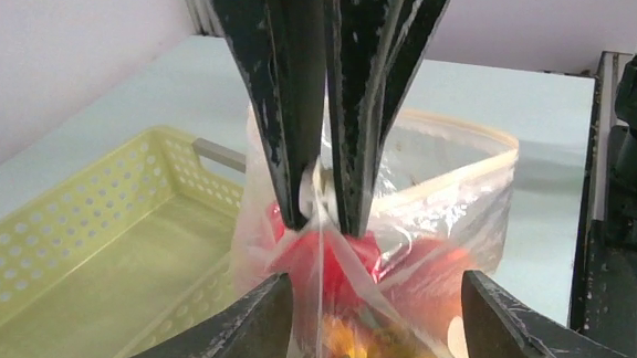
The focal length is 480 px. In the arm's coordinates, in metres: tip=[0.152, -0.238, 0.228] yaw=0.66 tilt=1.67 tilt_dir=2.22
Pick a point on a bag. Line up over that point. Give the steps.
Bag: pixel (401, 266)
Going straight down, the gripper lands at: (375, 283)
Offset right in the image ≈ 0.009 m
Offset up in the image ≈ 0.000 m
Image right, in the arm's axes = (cos(yaw), sin(yaw)) = (cos(0.66), sin(0.66)) = (0.790, 0.613)
Image up, in the arm's axes = (-sin(yaw), cos(yaw)) = (-0.613, 0.790)
Move = offset right · image right + offset up · image up = 0.009 · (0.790, 0.613) + 0.000 · (-0.613, 0.790) = (0.007, 0.006) m
New position = tip + move = (0.152, -0.238) + (0.007, 0.006) = (0.159, -0.232) m
Distance to move = √(0.007² + 0.006²) = 0.009 m
Lined up already (within 0.02 m)? 0.009 < 0.02, so yes
